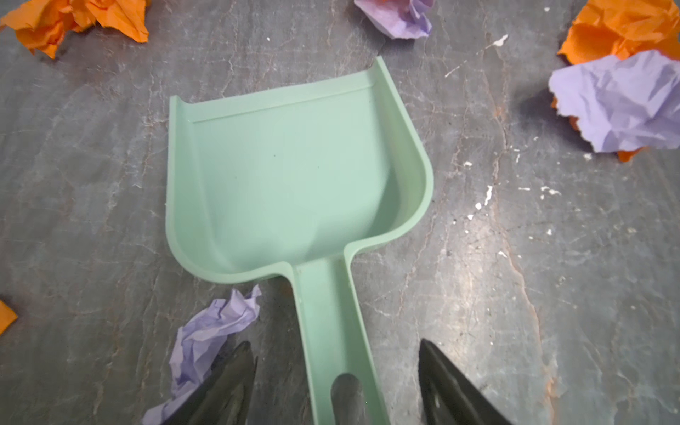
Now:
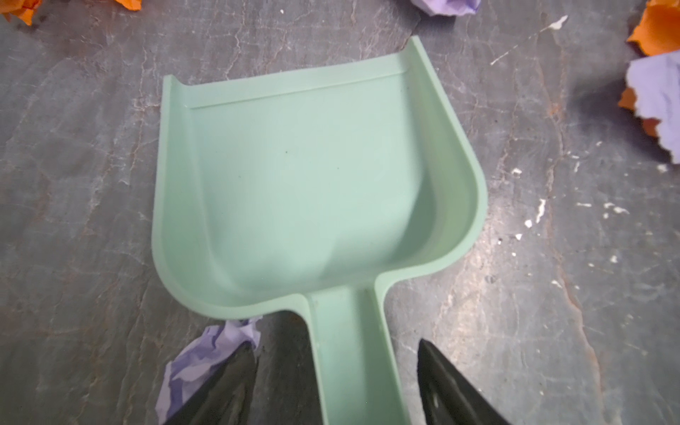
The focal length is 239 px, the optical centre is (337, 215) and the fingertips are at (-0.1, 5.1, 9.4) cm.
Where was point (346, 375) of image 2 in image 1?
[325, 326]
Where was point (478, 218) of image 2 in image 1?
[426, 197]
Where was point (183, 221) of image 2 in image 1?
[190, 214]
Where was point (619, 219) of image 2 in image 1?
[553, 199]
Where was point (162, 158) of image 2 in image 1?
[171, 163]
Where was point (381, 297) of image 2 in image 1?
[349, 261]
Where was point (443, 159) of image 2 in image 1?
[403, 156]
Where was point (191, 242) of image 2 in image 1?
[196, 230]
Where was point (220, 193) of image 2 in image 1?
[219, 190]
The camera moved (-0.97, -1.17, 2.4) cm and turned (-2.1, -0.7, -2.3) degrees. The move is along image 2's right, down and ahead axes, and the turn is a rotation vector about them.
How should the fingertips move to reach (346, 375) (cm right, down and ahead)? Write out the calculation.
In image 1: (325, 326)
Lens distortion: small
Without the rotation = (325, 326) rotated by (2.1, 0.7, 2.3) degrees = (324, 315)
Disparity in y = 315 - 375 = -60 px
Pixels from centre = 315 - 215 = 100 px
Depth = (focal length · move down - pixels from centre · move ahead) / disparity = (239 · (-1.17) - 100 · 2.4) / (-60) = (-279.63 - 240) / (-60) = -519.63 / (-60) = 8.7 cm
Right of the camera ≈ 0.3 cm
Down from the camera ≈ 5.4 cm
Offset = (right, down, depth) - fingertips = (0.3, 5.4, 8.7) - (-0.1, 5.1, 9.4) = (0.4, 0.3, -0.7) cm
Between the fingers? yes
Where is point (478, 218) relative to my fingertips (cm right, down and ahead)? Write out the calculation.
In image 1: (426, 197)
Lens distortion: small
Without the rotation = (426, 197) rotated by (2.1, 0.7, 2.3) degrees = (430, 192)
Disparity in x = 430 - 478 = -48 px
Pixels from centre = 430 - 337 = 93 px
Depth = (focal length · move right - pixels from centre · move ahead) / disparity = (239 · (-0.97) - 93 · 2.4) / (-48) = (-231.83 - 223.2) / (-48) = -455.03 / (-48) = 9.5 cm
Right of the camera = (x - centre x) · depth / focal length = (478 - 337) · 9.5 / 239 = 5.6 cm
Down from the camera = (y - centre y) · depth / focal length = (218 - 215) · 9.5 / 239 = 0.1 cm
Offset = (right, down, depth) - fingertips = (5.6, 0.1, 9.5) - (-0.1, 5.1, 9.4) = (5.7, -5.0, 0.1) cm
Between the fingers? no
